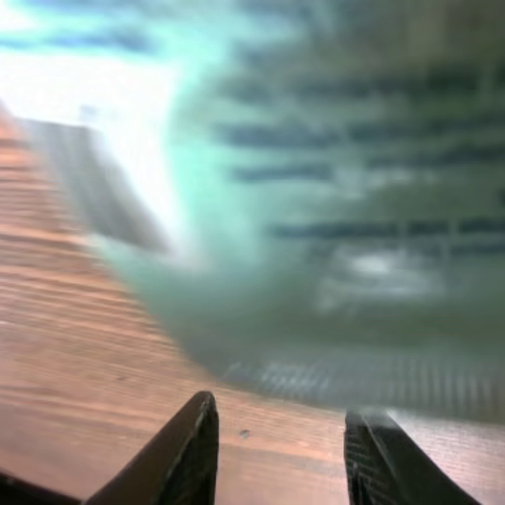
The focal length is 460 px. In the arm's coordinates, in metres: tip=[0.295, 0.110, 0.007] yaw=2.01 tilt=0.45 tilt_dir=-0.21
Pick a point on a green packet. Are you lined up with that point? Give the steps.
Green packet: at (397, 190)
Spot straight below the gripper: (297, 356)
Offset right in the image ≈ 0.014 m
Offset up in the image ≈ 0.052 m
Image right, in the arm's axes = (cos(yaw), sin(yaw)) = (cos(2.01), sin(2.01)) = (-0.425, 0.905)
Image up, in the arm's axes = (-sin(yaw), cos(yaw)) = (-0.905, -0.425)
Move = offset right · image right + offset up · image up = 0.014 · (-0.425, 0.905) + 0.052 · (-0.905, -0.425) = (-0.053, -0.009) m
Goal = tip + move = (0.295, 0.110) + (-0.053, -0.009) = (0.242, 0.101) m
Distance to move = √((-0.053)² + (-0.009)²) = 0.054 m
Lined up (within 0.02 m)? 0.054 ≥ 0.02, so no
